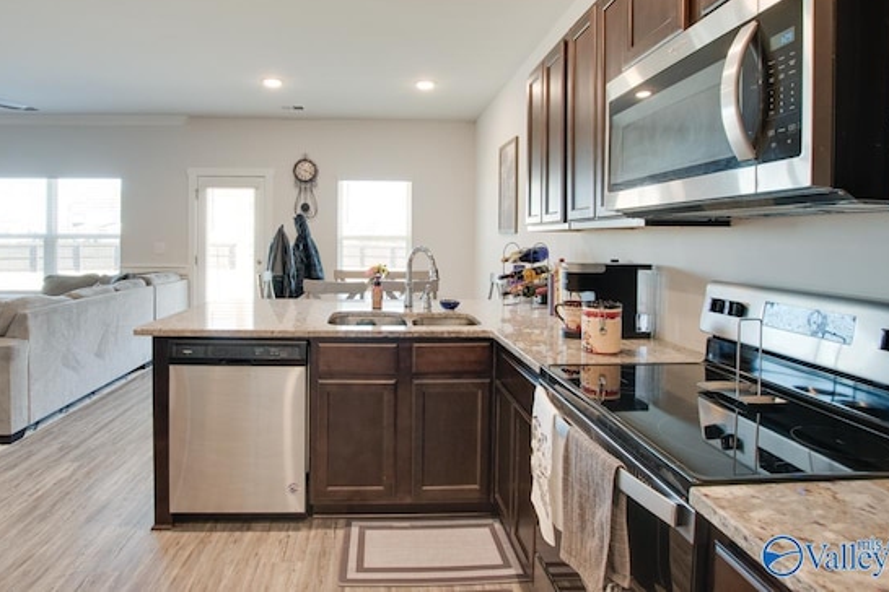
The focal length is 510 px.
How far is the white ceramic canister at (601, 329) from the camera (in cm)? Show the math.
Opposite edges: (601, 302), (601, 355)
True size ~ 18.1 cm
Apparent size = 355 - 302 = 53 px
Distance = focal length * true size / apparent size = 510 * 18.1 / 53 = 174.2 cm
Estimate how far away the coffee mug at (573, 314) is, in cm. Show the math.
Opposite edges: (575, 293), (575, 337)
True size ~ 18.0 cm
Apparent size = 337 - 293 = 44 px
Distance = focal length * true size / apparent size = 510 * 18.0 / 44 = 208.6 cm
